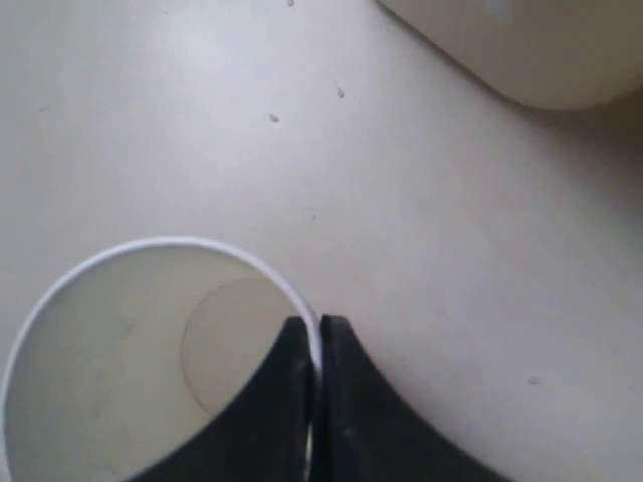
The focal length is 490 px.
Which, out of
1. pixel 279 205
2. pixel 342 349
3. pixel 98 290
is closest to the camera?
pixel 342 349

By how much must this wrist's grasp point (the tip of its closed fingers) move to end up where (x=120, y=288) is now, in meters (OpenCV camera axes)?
(-0.057, -0.012, 0.023)

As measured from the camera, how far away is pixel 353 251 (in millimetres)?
233

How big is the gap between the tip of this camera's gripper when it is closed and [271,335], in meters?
0.087

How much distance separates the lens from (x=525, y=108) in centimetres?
22.3

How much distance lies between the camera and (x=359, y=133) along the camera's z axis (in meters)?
0.239

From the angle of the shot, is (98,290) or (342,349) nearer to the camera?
(342,349)

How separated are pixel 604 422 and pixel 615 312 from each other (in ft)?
0.144

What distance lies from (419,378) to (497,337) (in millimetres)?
38

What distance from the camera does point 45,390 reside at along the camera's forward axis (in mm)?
130

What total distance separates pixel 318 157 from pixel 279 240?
45 millimetres

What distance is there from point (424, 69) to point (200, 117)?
0.381 ft

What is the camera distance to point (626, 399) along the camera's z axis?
0.200m

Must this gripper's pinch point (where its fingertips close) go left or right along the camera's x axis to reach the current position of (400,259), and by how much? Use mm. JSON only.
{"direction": "right", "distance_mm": 37}

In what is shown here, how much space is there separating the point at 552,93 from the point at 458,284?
8.7 centimetres

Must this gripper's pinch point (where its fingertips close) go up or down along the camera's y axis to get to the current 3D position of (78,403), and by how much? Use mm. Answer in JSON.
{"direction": "down", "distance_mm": 18}

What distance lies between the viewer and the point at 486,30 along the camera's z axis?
17.4cm

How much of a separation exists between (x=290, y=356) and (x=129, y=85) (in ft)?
0.746

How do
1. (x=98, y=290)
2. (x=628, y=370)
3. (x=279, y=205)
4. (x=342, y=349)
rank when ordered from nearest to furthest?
1. (x=342, y=349)
2. (x=98, y=290)
3. (x=628, y=370)
4. (x=279, y=205)

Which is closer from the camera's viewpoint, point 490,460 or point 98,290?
point 98,290

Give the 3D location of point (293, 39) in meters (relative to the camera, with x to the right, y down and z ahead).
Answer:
(-0.013, -0.092, 0.254)

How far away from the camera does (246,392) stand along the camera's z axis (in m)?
0.083

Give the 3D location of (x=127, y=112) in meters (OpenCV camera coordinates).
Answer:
(-0.105, -0.058, 0.271)

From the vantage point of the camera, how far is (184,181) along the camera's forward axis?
25.7 cm

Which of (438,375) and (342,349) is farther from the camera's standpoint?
(438,375)

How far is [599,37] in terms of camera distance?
5.61 inches

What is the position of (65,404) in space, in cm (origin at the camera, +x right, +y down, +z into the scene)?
(-6.8, 4.9, 13.4)
